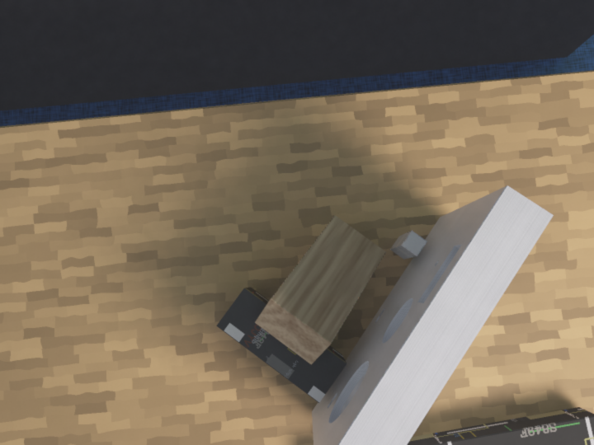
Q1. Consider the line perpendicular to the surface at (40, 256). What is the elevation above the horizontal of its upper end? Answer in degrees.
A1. 90

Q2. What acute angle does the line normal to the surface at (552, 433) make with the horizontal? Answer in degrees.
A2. 90

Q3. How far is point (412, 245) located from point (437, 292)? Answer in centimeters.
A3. 11

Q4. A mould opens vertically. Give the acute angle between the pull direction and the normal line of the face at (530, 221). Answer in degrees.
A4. 0

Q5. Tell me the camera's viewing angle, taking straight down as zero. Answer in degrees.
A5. 6

